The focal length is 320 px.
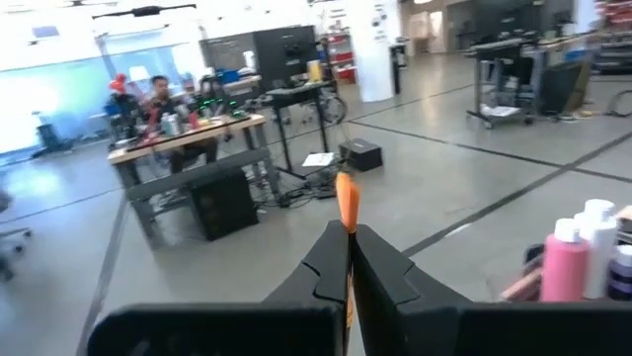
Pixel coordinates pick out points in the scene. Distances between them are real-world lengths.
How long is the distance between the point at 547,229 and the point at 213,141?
274.2 centimetres

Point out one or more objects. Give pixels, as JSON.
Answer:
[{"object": "orange-tipped paintbrush", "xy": [346, 202]}]

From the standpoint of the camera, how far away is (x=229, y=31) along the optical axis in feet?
15.552

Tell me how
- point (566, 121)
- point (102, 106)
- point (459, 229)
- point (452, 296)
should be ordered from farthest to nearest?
point (102, 106)
point (566, 121)
point (459, 229)
point (452, 296)

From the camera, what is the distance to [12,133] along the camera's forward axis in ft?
16.154

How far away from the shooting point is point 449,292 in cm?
6.3

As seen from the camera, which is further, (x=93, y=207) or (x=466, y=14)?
(x=466, y=14)

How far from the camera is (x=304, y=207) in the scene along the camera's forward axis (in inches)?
114.65

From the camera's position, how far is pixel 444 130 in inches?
161.15

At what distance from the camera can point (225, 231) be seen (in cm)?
267.3

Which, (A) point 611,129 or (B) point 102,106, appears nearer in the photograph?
(A) point 611,129

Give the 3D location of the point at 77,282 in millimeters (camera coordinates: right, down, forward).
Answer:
(-1836, 769, 2406)

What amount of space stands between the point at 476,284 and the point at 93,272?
9.020 ft

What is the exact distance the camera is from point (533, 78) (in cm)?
372.1

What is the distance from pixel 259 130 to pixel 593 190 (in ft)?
8.704

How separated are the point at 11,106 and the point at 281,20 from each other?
14.204 feet

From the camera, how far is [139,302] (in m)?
2.075

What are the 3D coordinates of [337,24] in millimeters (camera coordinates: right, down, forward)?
(307, -2630, 5351)
